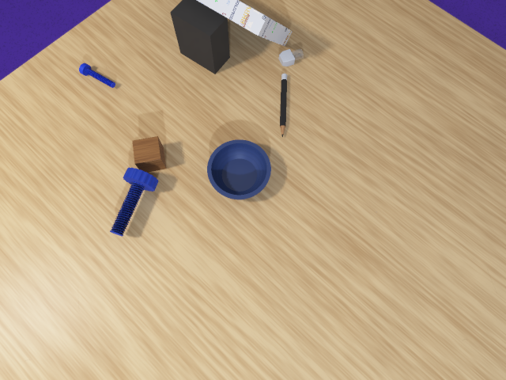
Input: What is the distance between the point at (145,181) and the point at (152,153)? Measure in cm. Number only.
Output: 3.7
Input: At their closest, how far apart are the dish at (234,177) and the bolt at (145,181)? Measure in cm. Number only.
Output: 5.9
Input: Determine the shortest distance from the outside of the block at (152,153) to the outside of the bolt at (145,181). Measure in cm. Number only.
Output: 0.7
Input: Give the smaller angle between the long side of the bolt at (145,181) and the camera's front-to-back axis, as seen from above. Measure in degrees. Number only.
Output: 15
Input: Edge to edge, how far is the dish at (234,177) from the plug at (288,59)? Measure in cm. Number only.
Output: 13.5
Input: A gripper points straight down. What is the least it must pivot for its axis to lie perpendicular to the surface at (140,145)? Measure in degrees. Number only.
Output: 0
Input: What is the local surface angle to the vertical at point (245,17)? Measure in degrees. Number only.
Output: 50
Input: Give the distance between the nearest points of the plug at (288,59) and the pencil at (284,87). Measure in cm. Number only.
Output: 1.6
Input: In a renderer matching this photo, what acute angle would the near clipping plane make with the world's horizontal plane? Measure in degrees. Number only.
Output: 19
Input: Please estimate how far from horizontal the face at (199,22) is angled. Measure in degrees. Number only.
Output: 0
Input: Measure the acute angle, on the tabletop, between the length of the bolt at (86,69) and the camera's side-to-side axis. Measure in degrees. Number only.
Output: 31
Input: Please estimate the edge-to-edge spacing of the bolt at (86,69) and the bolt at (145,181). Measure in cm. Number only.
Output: 12.9
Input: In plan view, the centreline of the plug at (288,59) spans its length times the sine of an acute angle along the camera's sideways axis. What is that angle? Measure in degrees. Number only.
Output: 65
